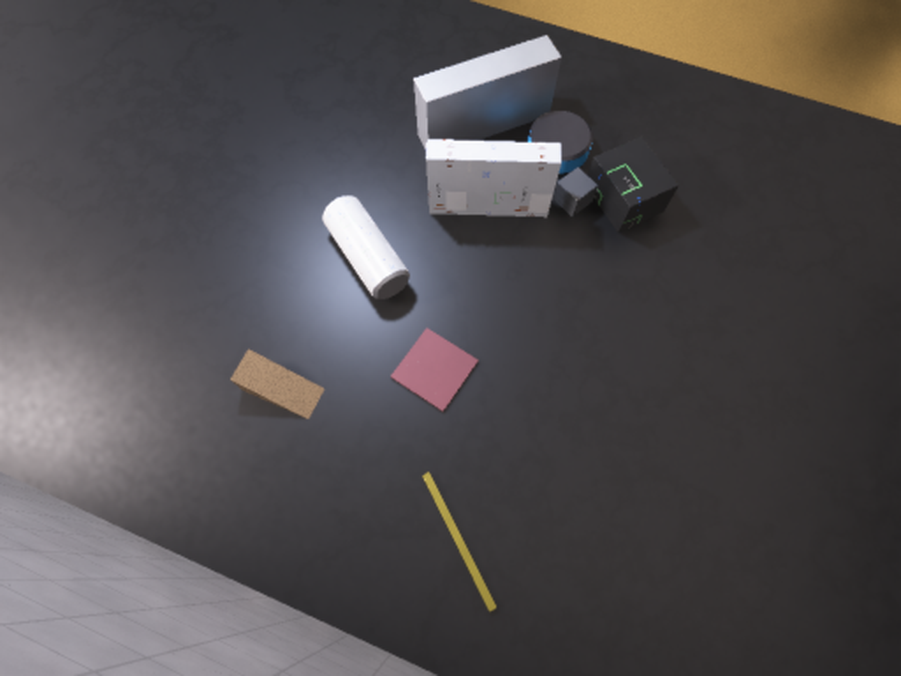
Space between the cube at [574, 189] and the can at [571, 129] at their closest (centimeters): 1.7 cm
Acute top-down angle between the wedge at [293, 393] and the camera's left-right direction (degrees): 23°
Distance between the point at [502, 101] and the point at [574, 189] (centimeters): 15.4 cm
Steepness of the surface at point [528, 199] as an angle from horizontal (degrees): 90°
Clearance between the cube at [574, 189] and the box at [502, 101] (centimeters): 11.8 cm
